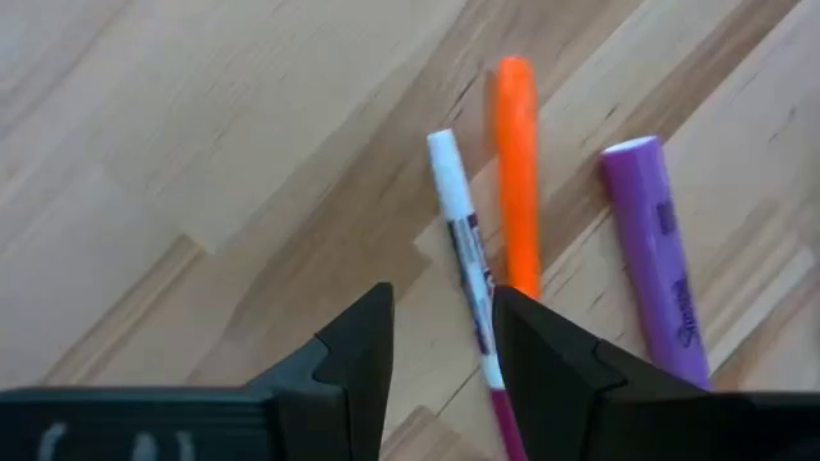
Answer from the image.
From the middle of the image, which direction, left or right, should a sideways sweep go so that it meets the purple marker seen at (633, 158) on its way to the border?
Right.

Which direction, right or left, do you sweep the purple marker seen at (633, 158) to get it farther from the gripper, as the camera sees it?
Right.

